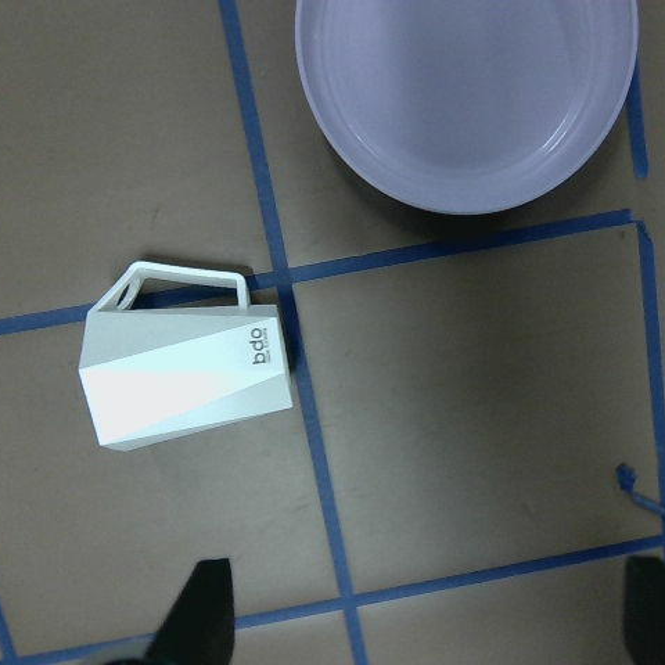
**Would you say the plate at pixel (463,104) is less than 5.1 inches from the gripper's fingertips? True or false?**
False.

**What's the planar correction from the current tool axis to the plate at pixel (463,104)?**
Right: 1.5 inches, up: 6.8 inches.

